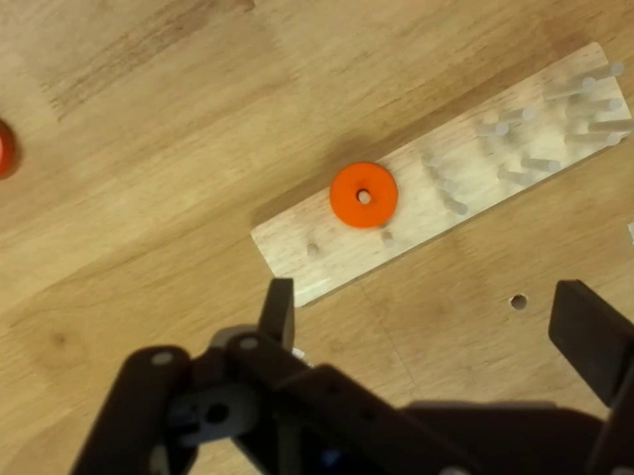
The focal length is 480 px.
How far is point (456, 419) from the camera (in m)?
0.092
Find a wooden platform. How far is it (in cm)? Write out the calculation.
Location: (469, 157)
Edge pixels: (423, 135), (468, 218)
Size in pixels = sqrt((468 - 423)^2 + (218 - 135)^2) = 94 px
True size ≈ 5.4 cm
Depth = focal length * true size / size in pixels = 480 * 5.4 / 94 = 27.6 cm
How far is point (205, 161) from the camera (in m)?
0.281
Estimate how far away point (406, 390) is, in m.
0.305
